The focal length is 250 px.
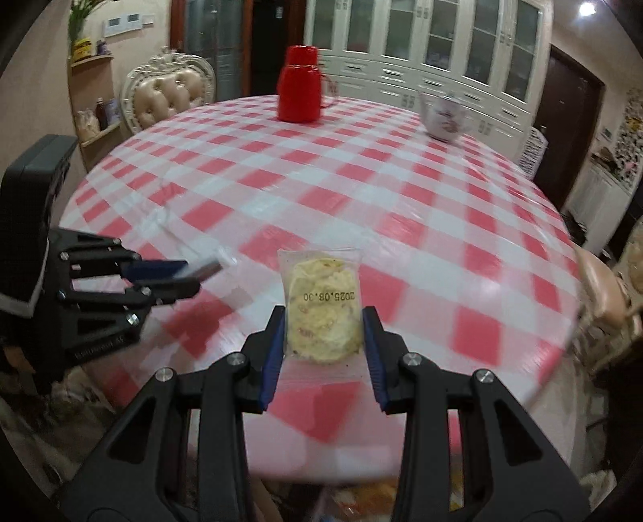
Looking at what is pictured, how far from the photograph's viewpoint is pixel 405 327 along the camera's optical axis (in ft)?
0.63

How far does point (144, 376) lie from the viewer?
137mm

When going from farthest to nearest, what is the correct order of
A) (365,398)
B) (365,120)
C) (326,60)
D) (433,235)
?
(326,60)
(365,120)
(433,235)
(365,398)

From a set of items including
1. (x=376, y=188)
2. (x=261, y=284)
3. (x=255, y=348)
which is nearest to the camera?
(x=255, y=348)

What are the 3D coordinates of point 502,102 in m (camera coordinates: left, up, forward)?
(-1.566, 1.300, 1.449)

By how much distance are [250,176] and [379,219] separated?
21.2cm

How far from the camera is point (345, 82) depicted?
2040 millimetres

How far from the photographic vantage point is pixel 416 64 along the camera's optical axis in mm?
1631

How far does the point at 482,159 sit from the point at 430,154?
0.22 metres

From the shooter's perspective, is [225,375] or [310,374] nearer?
[225,375]

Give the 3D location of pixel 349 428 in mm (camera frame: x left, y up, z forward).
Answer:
(-16, -117, 132)

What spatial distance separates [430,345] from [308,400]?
4.22 inches

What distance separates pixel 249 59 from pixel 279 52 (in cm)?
64.5

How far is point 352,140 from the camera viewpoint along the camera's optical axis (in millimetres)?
531

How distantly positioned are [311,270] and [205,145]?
508 millimetres

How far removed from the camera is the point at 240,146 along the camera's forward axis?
1.541ft

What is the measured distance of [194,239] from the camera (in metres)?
0.26

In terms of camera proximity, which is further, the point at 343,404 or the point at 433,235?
the point at 433,235

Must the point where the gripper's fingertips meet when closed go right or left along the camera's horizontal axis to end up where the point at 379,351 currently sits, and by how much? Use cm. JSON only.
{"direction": "right", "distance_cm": 1.9}

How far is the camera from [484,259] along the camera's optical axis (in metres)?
0.26

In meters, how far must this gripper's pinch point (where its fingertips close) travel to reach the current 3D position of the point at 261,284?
0.11

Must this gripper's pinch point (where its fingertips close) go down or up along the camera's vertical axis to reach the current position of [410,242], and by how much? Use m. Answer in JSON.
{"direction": "up", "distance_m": 0.046}

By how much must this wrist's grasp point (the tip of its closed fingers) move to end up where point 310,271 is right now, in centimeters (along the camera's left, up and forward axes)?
(0.8, 2.6, -0.5)

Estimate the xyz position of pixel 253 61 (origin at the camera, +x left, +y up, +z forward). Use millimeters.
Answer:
(707, 1886, 1846)

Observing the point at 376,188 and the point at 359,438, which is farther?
the point at 376,188

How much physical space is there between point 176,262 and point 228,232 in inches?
4.00

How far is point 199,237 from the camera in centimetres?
25.7
